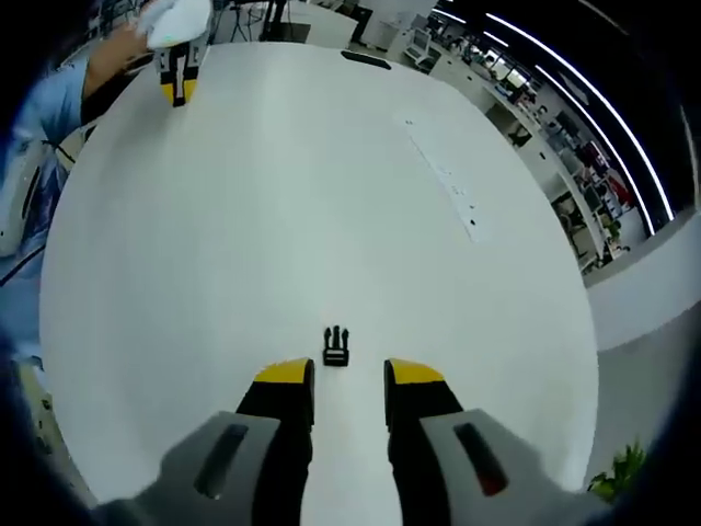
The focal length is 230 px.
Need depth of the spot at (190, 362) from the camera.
~136mm

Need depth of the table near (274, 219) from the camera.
~207mm

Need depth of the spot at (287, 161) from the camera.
~240mm

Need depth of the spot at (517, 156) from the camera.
~610mm

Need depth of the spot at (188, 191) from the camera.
~187mm

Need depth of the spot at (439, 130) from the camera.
~410mm

